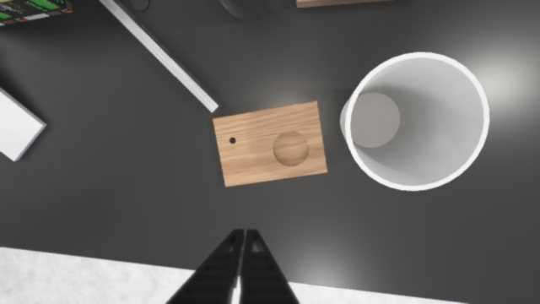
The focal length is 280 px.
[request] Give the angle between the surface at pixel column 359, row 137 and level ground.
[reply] About 0 degrees.
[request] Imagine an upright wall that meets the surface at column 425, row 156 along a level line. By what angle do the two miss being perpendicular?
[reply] About 83 degrees.
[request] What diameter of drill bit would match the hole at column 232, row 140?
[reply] About 0.7 cm.
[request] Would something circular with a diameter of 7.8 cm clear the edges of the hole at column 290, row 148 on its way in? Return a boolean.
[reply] False
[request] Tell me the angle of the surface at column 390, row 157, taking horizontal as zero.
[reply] About 83 degrees.
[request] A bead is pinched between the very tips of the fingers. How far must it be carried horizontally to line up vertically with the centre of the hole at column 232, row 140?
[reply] About 5.1 cm.
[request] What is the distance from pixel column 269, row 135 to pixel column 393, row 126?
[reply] About 12.7 cm.
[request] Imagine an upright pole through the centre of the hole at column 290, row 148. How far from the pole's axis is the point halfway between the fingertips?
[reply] About 2.0 cm.
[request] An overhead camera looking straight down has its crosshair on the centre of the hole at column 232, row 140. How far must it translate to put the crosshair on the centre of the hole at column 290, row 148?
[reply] About 6.2 cm.
